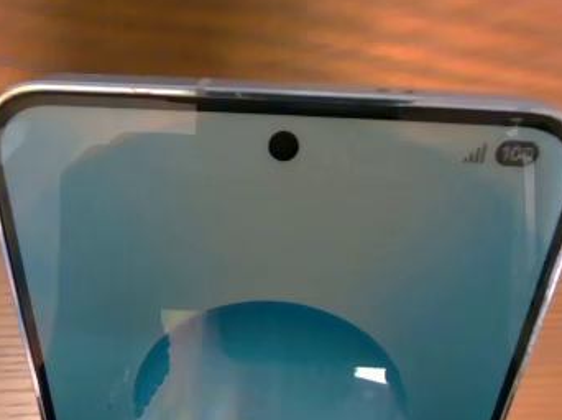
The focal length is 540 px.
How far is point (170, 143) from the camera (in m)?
0.065
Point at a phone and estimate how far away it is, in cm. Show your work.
Position in the image: (285, 246)
Endpoints: (22, 328), (536, 328)
Apparent span = 536 - 22 = 514 px
Physical span: about 7.4 cm
Distance from the camera = focal length * physical span / apparent span = 540 * 7.4 / 514 = 7.8 cm
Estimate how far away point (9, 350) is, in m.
0.201
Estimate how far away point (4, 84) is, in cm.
18.4
